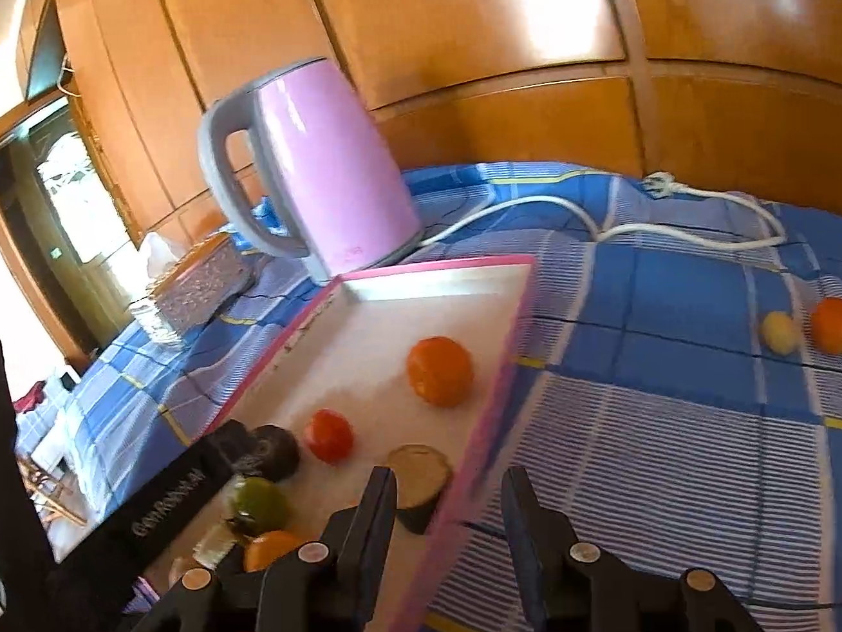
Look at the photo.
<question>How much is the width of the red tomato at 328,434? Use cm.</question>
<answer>About 3.0cm.</answer>
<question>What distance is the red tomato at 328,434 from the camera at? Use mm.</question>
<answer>About 209mm.</answer>
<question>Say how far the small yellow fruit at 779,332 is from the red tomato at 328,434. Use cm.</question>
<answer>About 28.0cm.</answer>
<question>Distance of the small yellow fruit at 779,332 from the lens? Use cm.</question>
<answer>About 18.2cm.</answer>
